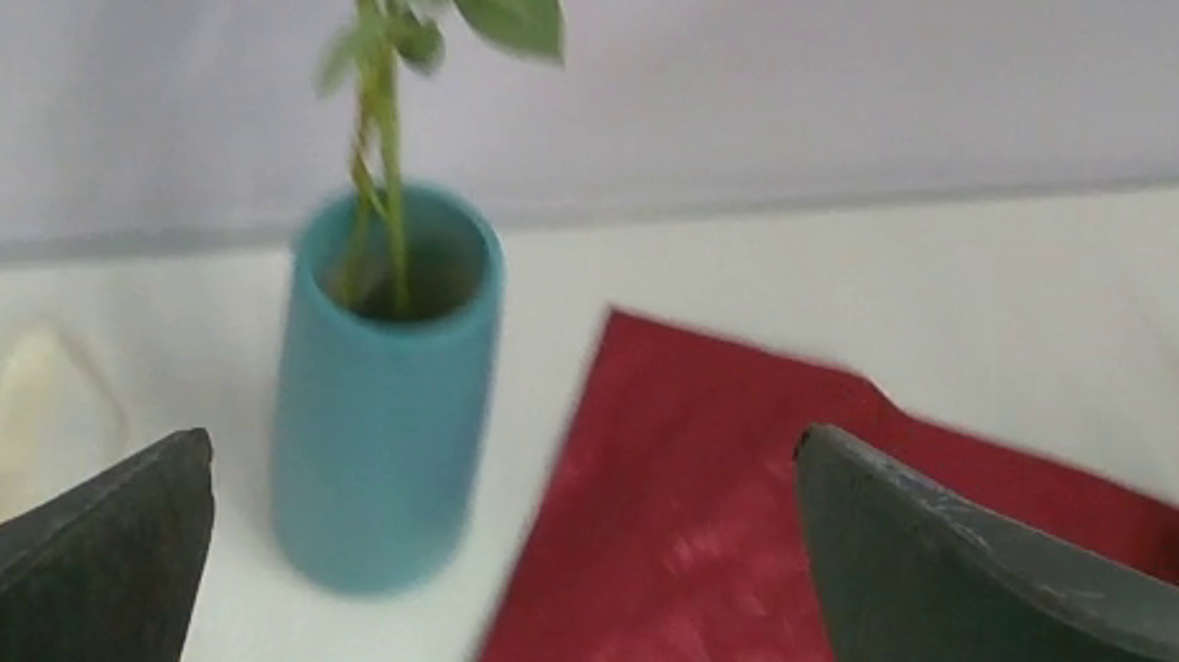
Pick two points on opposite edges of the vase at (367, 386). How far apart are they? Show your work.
True size ≈ 8.1 cm
Edge pixels: (277, 375), (487, 401)
Size in the image = √((487 − 277)² + (401 − 375)²) = 212 px
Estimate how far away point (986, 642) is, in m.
0.091
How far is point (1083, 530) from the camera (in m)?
0.562
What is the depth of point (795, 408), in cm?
57.7
